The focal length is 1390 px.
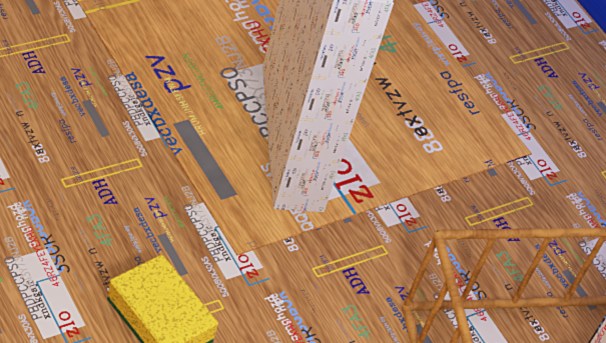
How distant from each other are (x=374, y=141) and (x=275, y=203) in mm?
154

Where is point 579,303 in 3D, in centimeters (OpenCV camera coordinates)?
(27.6, 13.2, 138.3)

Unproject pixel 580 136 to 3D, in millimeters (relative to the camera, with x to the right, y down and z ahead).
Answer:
(310, -39, 1550)

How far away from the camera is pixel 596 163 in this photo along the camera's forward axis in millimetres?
1527

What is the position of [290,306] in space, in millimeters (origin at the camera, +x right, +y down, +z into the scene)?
(-11, 129, 1322)

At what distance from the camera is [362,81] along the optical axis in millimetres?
1257

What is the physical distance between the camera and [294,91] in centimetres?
132.1

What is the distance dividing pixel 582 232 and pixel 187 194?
38.8cm

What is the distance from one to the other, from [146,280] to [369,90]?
38.5 cm

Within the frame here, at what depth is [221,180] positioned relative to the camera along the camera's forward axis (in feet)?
4.601

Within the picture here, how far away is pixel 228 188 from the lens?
4.585 ft

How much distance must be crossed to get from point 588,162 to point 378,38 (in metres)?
0.410

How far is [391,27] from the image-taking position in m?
1.601

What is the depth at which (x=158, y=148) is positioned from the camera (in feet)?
4.648

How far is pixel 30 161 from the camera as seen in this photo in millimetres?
1373

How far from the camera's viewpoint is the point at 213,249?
1348mm
